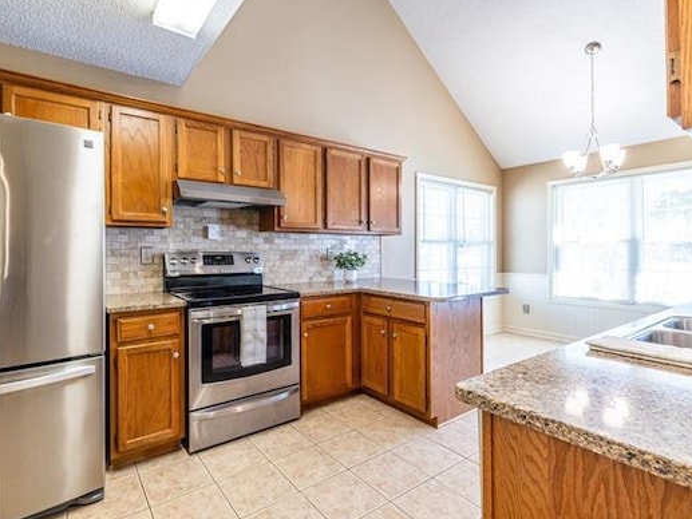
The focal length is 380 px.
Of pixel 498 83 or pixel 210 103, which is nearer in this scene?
pixel 210 103

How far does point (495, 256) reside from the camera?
584 centimetres

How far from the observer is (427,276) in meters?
4.78

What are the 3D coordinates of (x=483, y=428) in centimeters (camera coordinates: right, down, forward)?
(32, 40, 91)

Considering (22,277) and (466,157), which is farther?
(466,157)

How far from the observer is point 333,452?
233cm

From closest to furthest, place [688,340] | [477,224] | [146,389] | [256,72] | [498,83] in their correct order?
[688,340], [146,389], [256,72], [498,83], [477,224]

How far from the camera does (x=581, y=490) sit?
2.60 feet

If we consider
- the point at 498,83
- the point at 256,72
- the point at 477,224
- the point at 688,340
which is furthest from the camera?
the point at 477,224

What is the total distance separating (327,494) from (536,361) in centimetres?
135

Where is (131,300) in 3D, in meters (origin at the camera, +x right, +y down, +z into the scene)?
(-1.33, 0.25, 2.25)

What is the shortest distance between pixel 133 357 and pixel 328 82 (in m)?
3.06

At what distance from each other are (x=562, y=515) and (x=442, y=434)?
193cm

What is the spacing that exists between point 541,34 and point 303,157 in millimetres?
2775

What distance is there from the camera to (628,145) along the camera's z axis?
4731mm

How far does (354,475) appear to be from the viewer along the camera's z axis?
2103mm

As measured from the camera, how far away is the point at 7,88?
6.40 feet

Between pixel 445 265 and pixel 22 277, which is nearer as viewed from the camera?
pixel 22 277

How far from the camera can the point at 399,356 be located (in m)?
2.86

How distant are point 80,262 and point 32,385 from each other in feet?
1.92

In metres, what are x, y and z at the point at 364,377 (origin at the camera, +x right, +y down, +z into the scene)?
(0.15, 0.98, 3.16)

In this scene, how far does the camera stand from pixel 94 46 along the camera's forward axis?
221 cm

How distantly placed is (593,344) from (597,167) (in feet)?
15.1
